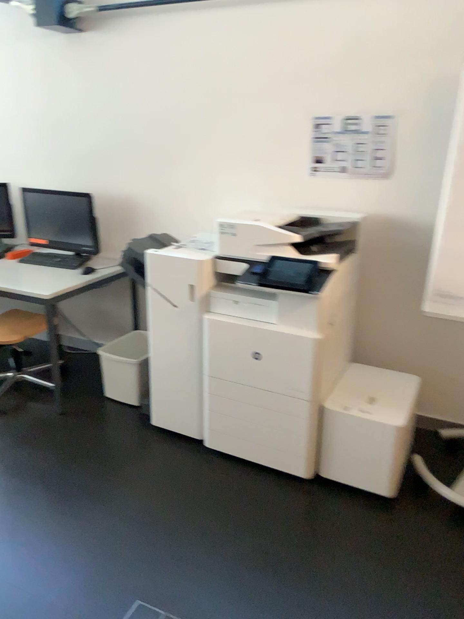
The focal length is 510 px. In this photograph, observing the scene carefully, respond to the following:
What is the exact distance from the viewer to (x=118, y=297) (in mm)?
3607

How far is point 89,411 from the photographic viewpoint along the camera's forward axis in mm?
3010

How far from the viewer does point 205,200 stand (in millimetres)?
3084

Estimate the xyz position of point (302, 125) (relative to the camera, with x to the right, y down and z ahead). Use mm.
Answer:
(373, -930, 2693)

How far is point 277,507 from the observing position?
2264mm

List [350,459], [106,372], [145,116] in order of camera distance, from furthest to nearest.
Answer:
[106,372] → [145,116] → [350,459]

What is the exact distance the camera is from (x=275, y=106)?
8.95 ft

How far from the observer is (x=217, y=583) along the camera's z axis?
1882 millimetres

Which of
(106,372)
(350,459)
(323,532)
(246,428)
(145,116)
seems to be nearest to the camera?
(323,532)

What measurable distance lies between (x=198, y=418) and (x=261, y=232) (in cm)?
102

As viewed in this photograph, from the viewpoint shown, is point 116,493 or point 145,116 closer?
point 116,493

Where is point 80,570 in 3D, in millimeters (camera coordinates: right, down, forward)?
(-567, 1003, 1919)

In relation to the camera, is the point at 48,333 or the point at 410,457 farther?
the point at 48,333

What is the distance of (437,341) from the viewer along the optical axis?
269 cm

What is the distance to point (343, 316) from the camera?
2234 millimetres

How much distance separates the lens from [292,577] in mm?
1907

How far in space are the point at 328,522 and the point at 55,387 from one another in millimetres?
1667

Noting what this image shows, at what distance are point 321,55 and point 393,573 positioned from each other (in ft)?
7.68

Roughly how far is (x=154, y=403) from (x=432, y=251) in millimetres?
1661

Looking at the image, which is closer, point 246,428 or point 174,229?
point 246,428

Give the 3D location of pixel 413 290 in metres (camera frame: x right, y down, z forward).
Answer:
(0.95, -0.07, 2.68)

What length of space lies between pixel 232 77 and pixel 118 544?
92.9 inches

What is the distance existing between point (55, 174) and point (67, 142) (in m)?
0.25
